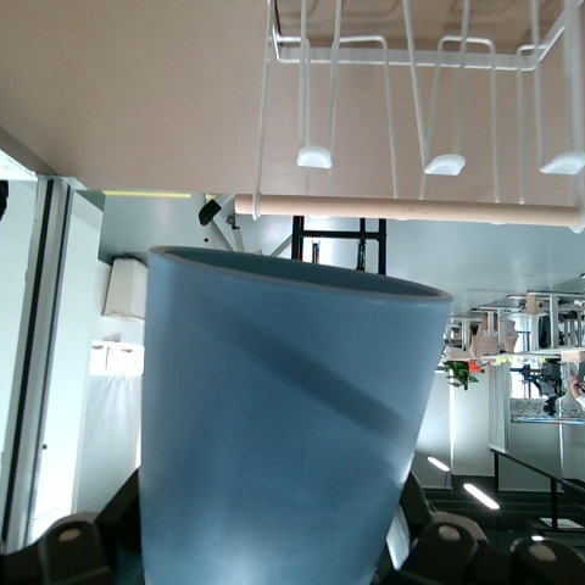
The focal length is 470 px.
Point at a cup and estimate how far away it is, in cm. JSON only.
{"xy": [276, 425], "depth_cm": 9.2}
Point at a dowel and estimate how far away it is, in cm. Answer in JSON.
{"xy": [410, 210], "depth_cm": 31.9}
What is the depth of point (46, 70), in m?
0.458
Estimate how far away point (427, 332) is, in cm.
9.8
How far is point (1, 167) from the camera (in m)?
0.706
